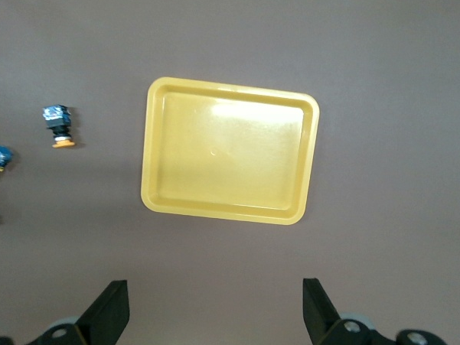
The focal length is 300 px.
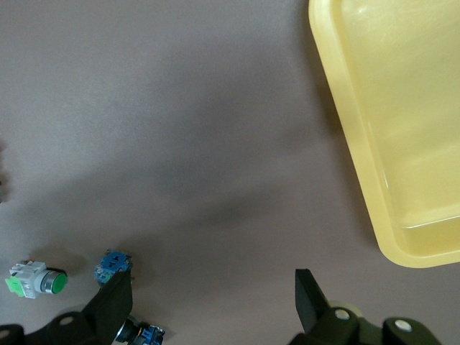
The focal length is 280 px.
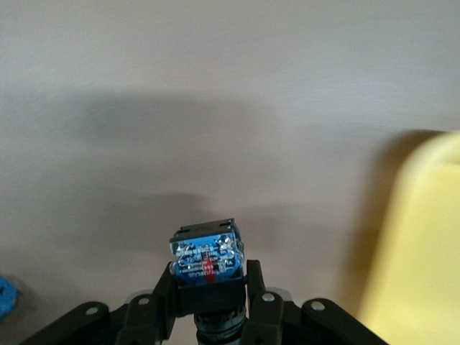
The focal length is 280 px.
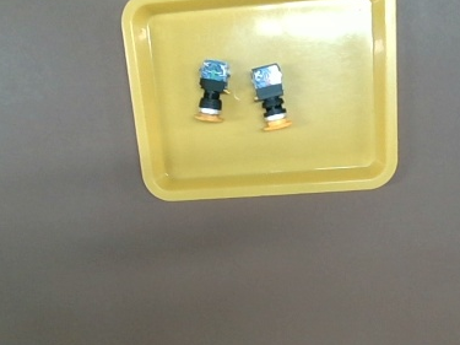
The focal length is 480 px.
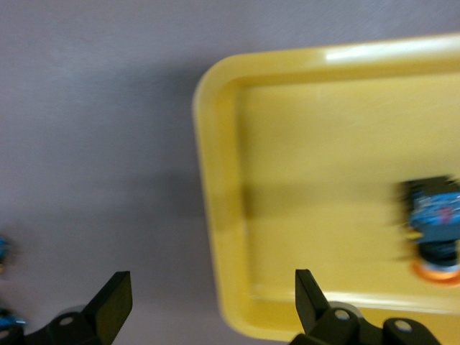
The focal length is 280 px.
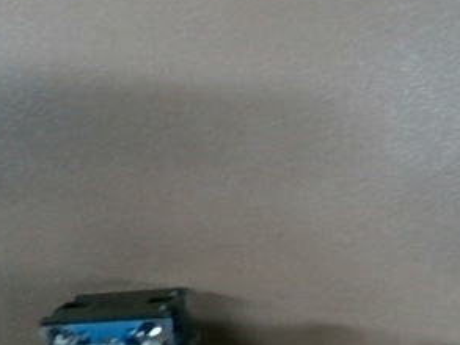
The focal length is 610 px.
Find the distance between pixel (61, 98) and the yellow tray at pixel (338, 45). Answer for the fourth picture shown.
Approx. 37.7cm
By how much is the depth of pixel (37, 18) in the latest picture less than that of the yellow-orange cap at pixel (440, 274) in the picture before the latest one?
4.0cm
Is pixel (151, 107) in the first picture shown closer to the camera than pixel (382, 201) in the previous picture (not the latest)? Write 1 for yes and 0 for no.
0
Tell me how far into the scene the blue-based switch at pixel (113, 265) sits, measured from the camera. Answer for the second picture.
Approx. 32.6cm
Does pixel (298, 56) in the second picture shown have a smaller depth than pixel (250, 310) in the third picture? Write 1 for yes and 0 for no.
0
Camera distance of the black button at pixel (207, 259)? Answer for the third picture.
Approx. 13.5cm
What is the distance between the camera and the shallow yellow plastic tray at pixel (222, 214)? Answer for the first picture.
Approx. 60.4cm
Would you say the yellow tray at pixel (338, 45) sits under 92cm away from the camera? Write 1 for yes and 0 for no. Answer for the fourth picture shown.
1
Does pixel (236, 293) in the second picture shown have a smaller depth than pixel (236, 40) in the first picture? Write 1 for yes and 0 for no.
1
